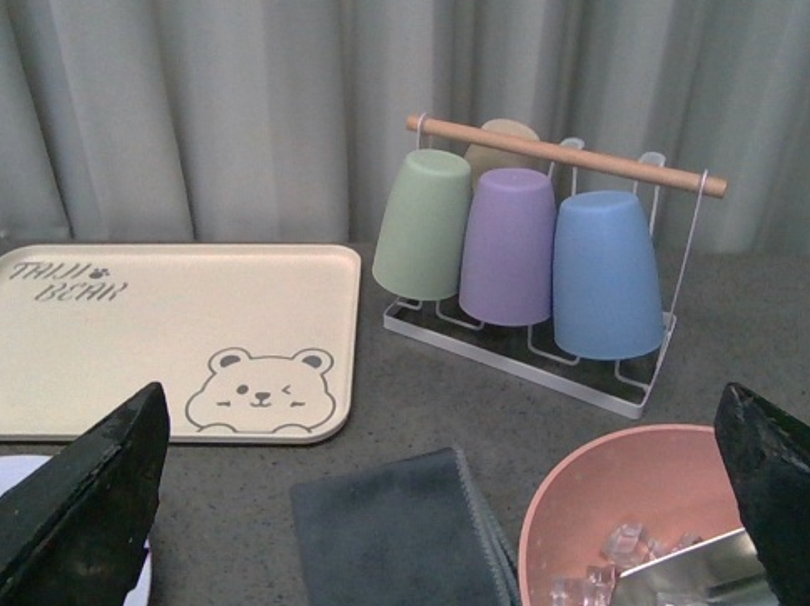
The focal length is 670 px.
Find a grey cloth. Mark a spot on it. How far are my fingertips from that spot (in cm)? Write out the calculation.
Where the fingertips would meet: at (427, 399), depth ≈ 10.0 cm
Grey cloth: at (405, 551), depth ≈ 39.8 cm
Ahead = object depth - fingertip depth = 39.8 - 10.0 = 29.8 cm
Right of the fingertips ≈ 1.0 cm
Down from the fingertips ≈ 15.9 cm
Straight-line distance = √(ahead² + right² + down²) = √(29.8² + 1.0² + 15.9²) = 33.8 cm
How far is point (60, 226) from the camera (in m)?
0.753
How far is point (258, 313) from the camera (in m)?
0.627
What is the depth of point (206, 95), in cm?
66.3
